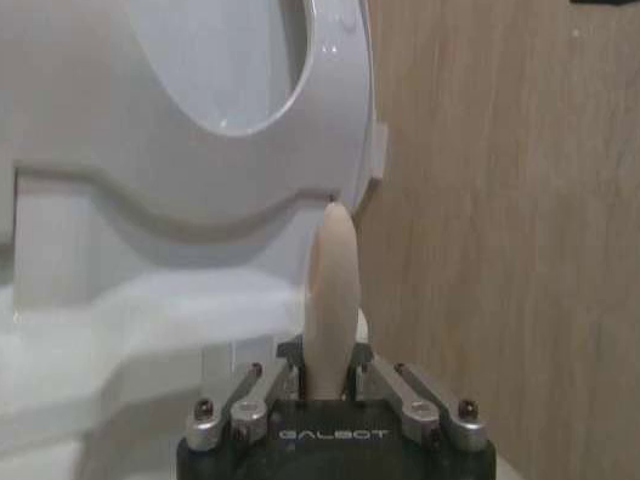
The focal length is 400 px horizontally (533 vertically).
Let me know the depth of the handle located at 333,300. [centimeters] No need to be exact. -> 17
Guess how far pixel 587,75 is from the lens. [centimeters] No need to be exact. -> 56
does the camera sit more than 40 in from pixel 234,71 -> No
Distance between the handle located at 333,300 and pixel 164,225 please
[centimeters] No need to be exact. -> 27
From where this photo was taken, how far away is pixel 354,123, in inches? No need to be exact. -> 19
